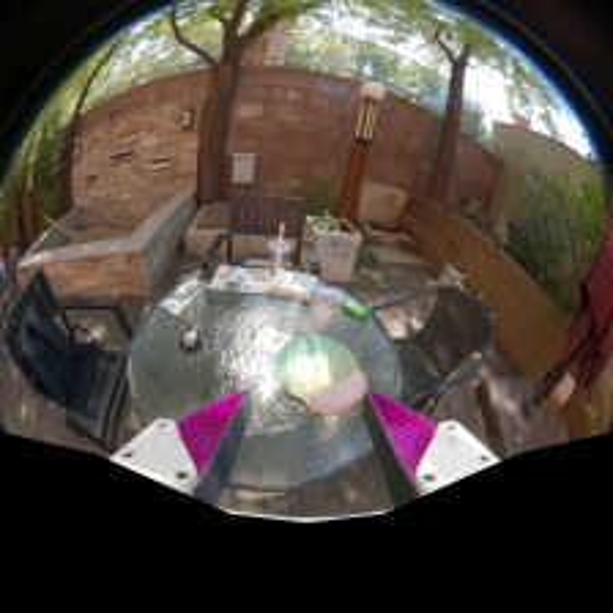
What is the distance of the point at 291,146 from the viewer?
2.895 metres

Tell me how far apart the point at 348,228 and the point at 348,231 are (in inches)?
1.08

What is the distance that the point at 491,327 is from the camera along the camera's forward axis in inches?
34.33

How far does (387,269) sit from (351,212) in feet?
2.724

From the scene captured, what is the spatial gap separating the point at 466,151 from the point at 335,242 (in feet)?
12.363

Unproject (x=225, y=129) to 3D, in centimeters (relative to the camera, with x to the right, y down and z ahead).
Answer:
(-114.6, -248.2, 254.2)

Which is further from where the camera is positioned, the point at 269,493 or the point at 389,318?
the point at 389,318

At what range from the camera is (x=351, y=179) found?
7.236 feet

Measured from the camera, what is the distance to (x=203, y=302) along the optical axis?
2.406 feet

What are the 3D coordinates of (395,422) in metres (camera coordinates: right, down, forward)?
(0.046, 0.061, 0.108)

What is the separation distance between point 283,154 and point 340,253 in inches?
78.91

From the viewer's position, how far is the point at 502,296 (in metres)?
1.904

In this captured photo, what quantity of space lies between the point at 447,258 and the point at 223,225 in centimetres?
279.6

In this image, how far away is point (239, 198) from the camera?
1.326 m

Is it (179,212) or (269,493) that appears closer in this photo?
(269,493)

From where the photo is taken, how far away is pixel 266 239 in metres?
2.451

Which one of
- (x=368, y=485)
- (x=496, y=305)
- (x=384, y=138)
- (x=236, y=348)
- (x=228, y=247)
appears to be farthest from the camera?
(x=384, y=138)

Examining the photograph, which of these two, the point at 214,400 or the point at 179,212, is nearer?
the point at 214,400

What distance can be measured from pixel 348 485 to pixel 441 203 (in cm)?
372.9

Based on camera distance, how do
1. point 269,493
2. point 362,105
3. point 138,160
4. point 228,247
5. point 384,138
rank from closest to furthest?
point 269,493 → point 228,247 → point 362,105 → point 138,160 → point 384,138

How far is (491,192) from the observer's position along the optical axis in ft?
11.626

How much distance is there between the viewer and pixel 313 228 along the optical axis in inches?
81.46

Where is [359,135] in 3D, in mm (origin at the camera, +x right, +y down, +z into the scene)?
(526, -1693, 1892)
